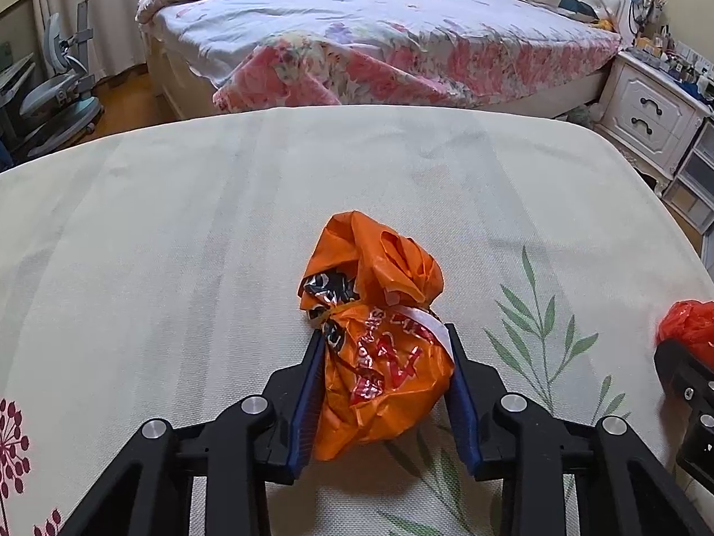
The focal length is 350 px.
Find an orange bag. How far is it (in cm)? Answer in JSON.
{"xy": [389, 369], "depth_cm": 8.7}
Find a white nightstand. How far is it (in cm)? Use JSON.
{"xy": [652, 119], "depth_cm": 118.0}
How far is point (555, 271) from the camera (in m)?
0.160
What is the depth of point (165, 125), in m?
0.223
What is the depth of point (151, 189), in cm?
17.6
